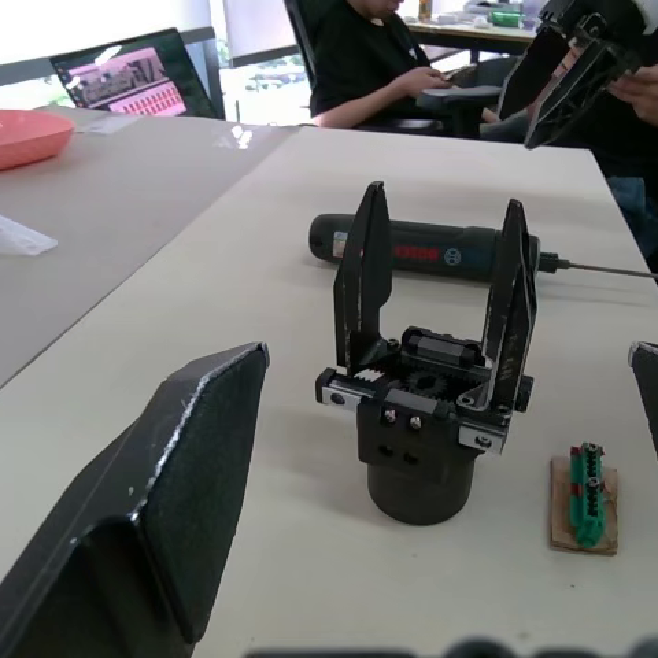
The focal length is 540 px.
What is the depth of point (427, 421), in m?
0.193
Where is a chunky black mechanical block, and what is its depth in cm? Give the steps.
Pixel: (433, 398)
Edge pixels: (337, 345), (522, 370)
Apparent size = √((522 − 337)² + (370 − 345)²) = 187 px
Real size ≈ 7.2 cm
Depth = focal length × real size ÷ apparent size = 540 × 7.2 ÷ 187 = 20.8 cm
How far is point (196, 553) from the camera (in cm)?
7.0
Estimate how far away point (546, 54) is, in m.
0.413
